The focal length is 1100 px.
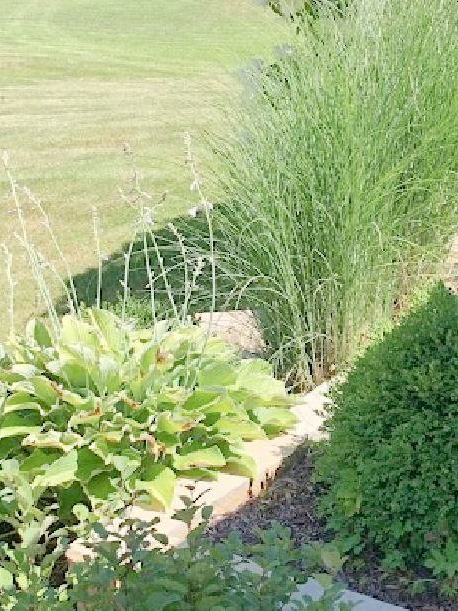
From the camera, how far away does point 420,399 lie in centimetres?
219

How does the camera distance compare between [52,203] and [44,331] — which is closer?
[44,331]

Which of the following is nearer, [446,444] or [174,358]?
[446,444]

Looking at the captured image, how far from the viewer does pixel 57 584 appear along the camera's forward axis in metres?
2.37

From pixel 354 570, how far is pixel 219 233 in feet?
6.69

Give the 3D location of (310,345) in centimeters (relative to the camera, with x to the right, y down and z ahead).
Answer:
(24, 12, 324)

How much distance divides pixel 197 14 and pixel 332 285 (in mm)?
11129

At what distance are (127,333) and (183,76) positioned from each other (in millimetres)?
6812

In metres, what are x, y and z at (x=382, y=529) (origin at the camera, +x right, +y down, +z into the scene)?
(0.31, 0.45, 2.20)

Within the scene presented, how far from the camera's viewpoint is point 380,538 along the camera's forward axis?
2.21 m

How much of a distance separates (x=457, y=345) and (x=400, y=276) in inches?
44.9

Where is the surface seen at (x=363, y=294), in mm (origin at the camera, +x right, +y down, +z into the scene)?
(384, -31, 3135)

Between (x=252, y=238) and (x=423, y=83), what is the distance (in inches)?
28.2

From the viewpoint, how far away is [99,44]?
38.0 ft

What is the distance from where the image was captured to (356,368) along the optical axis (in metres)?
2.38

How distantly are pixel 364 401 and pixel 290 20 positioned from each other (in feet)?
8.10

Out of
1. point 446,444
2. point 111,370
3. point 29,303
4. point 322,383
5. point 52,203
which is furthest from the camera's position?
point 52,203

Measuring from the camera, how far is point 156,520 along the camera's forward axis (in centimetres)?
182

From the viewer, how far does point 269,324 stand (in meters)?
3.33

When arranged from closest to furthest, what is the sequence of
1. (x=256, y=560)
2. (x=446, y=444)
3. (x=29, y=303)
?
1. (x=256, y=560)
2. (x=446, y=444)
3. (x=29, y=303)

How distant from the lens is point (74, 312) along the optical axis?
3.58m

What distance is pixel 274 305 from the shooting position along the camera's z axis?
3261mm

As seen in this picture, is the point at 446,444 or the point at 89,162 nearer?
the point at 446,444
